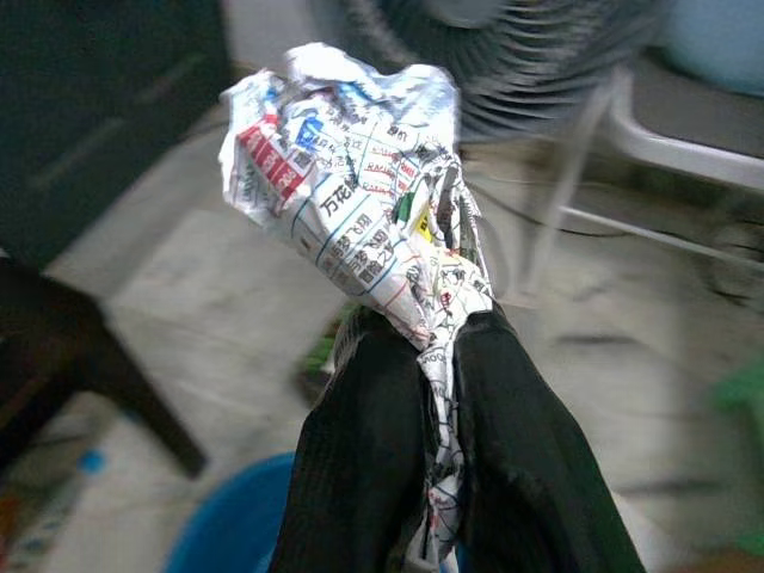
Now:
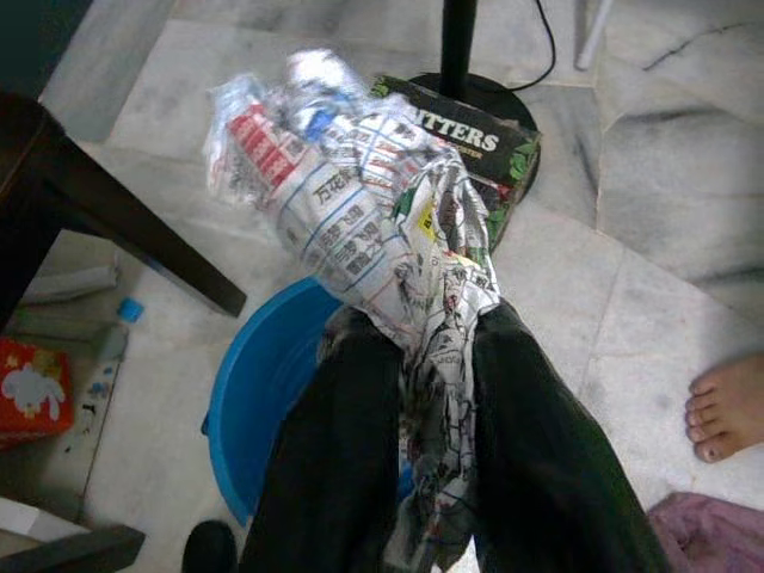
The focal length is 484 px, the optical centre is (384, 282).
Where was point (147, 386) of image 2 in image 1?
[88, 546]
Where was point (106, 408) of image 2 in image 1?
[39, 567]
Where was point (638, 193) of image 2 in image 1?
[570, 404]
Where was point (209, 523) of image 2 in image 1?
out of view
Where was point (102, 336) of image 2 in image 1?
[56, 485]
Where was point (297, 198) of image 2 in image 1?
moved
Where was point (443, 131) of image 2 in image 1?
hidden
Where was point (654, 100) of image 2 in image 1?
[583, 326]
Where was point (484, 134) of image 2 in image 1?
hidden
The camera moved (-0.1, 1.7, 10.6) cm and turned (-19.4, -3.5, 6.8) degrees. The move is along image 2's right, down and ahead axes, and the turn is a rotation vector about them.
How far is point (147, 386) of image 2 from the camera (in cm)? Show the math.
Same point in image 1: (88, 546)
Lens distortion: small
Without the rotation = (88, 546) rotated by (19.4, 3.5, -6.8) degrees = (178, 382)
Shift in x = 178 - 147 = 31 px
Pixels from centre = 178 - 384 = -206 px
Depth = (focal length * move right - pixels from centre * move ahead) / shift = (484 * (-0.1) - (-206) * 10.6) / 31 = (-48.4 - (-2183.6)) / 31 = 2135.2 / 31 = 68.9 cm
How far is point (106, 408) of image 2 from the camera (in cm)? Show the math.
Same point in image 1: (39, 567)
Lens distortion: small
Without the rotation = (39, 567) rotated by (19.4, 3.5, -6.8) degrees = (143, 401)
Shift in x = 143 - 106 = 37 px
Pixels from centre = 143 - 384 = -241 px
Depth = (focal length * move right - pixels from centre * move ahead) / shift = (484 * (-0.1) - (-241) * 10.6) / 37 = (-48.4 - (-2554.6)) / 37 = 2506.2 / 37 = 67.7 cm
